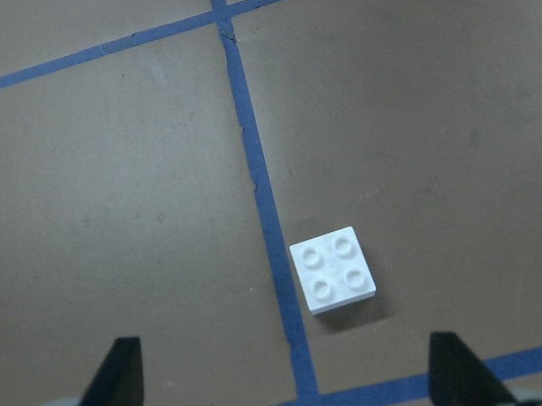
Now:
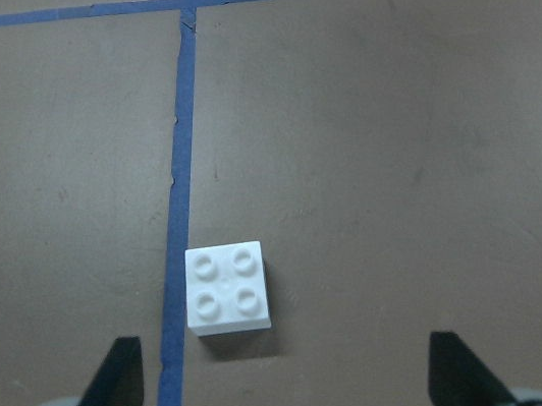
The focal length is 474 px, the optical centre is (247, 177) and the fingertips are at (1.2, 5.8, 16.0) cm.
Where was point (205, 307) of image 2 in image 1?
[320, 291]
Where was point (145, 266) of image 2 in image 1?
[251, 264]
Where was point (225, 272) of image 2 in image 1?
[330, 258]
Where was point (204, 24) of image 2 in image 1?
[242, 33]
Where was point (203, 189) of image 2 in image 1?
[283, 188]
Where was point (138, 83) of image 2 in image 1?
[197, 102]
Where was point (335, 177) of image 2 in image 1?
[399, 153]
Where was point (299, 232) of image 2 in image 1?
[379, 209]
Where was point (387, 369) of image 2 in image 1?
[483, 312]
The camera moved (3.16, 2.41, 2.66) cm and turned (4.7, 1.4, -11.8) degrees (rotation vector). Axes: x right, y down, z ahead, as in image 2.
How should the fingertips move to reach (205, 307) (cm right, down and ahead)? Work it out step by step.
Match in image 1: (320, 291)
Lens distortion: small
Corrected for the turn = (320, 291) rotated by (-4.7, -1.4, 11.8) degrees = (281, 344)
Parallax in x = 281 - 205 = 76 px
Pixels from centre = 281 - 247 = 34 px
Depth = (focal length · move right - pixels from centre · move ahead) / parallax = (474 · 3.16 - 34 · 2.66) / 76 = (1497.84 - 90.44) / 76 = 1407.4 / 76 = 18.5 cm
Right of the camera = (x - centre x) · depth / focal length = (205 - 247) · 18.5 / 474 = -1.6 cm
Down from the camera = (y - centre y) · depth / focal length = (307 - 177) · 18.5 / 474 = 5.1 cm
From the fingertips = (right, down, depth) - fingertips = (-1.6, 5.1, 18.5) - (1.2, 5.8, 16.0) = (-2.8, -0.7, 2.5) cm
Is that point where the fingertips would close? no
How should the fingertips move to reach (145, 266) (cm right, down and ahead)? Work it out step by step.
Match in image 1: (251, 264)
Lens distortion: small
Corrected for the turn = (251, 264) rotated by (-4.7, -1.4, 11.8) degrees = (217, 302)
Parallax in x = 217 - 145 = 72 px
Pixels from centre = 217 - 247 = -30 px
Depth = (focal length · move right - pixels from centre · move ahead) / parallax = (474 · 3.16 - (-30) · 2.66) / 72 = (1497.84 - (-79.8)) / 72 = 1577.64 / 72 = 21.9 cm
Right of the camera = (x - centre x) · depth / focal length = (145 - 247) · 21.9 / 474 = -4.7 cm
Down from the camera = (y - centre y) · depth / focal length = (266 - 177) · 21.9 / 474 = 4.1 cm
From the fingertips = (right, down, depth) - fingertips = (-4.7, 4.1, 21.9) - (1.2, 5.8, 16.0) = (-5.9, -1.7, 5.9) cm
Is that point where the fingertips would close? no
